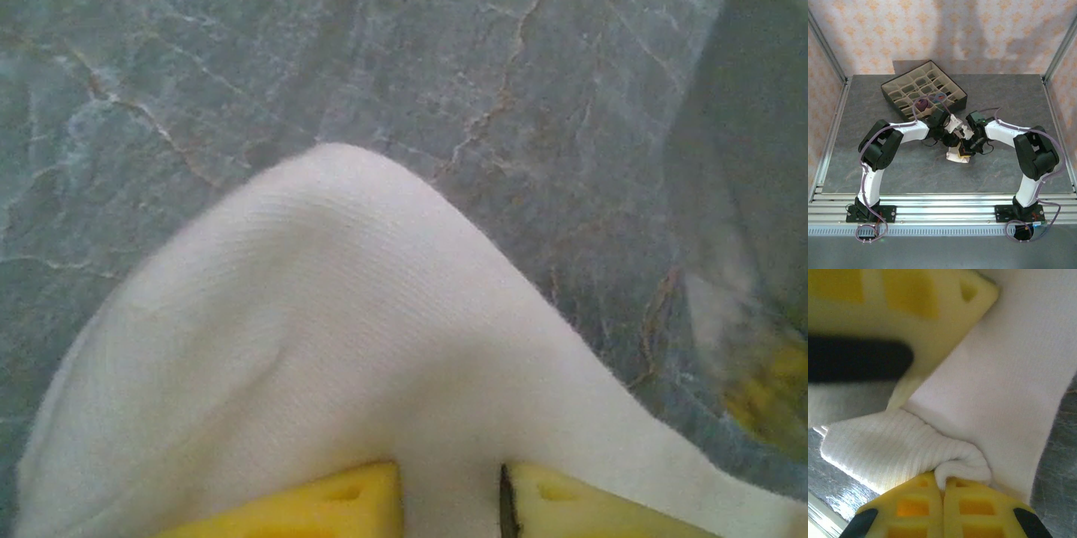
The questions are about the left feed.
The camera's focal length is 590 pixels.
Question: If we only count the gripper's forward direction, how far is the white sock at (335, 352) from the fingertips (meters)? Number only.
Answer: 0.008

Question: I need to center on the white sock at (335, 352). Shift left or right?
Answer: left

